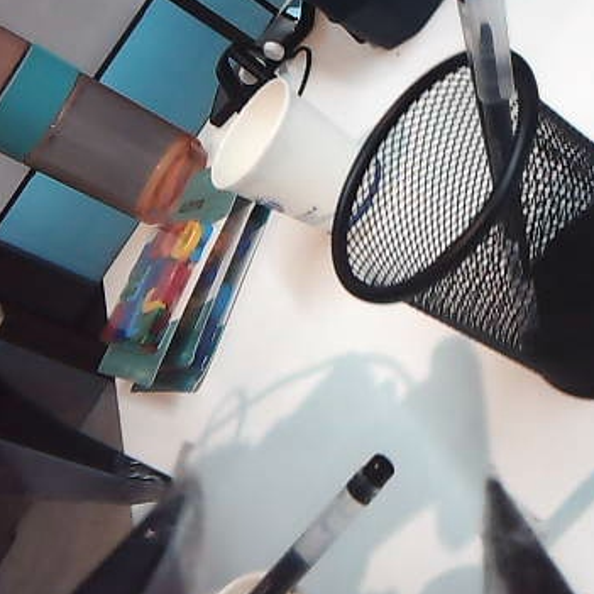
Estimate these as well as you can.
Prompt: Before grasping the cup seen at (x=283, y=154), does the gripper need to go left? Reply YES or NO.
Response: YES

Prompt: can u tell if the pen container seen at (x=561, y=261) is left or right of gripper
Response: right

Prompt: How far is the cup seen at (x=283, y=154) in front of your fingers, counting only the direction they point (centimeters)? Just the number.
Response: 29.3

Prompt: Find the distance between the pen container seen at (x=561, y=261) and the camera. (in centimeters) Just the number.
Response: 23.3

